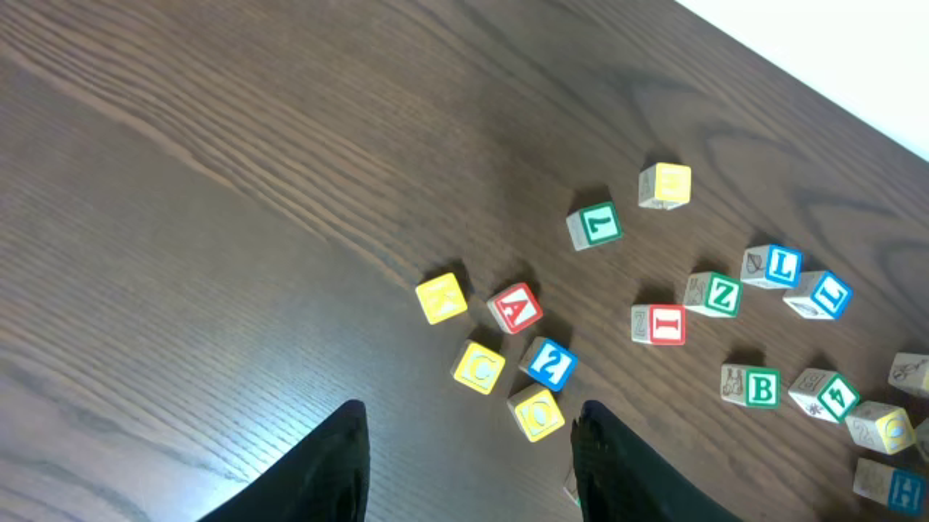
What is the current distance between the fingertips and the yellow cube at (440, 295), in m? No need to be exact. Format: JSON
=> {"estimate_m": 0.25}
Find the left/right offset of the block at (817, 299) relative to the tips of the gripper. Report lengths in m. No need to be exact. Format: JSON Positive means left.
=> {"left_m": -0.29}
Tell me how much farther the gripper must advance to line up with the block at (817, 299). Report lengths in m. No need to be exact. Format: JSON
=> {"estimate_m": 0.26}
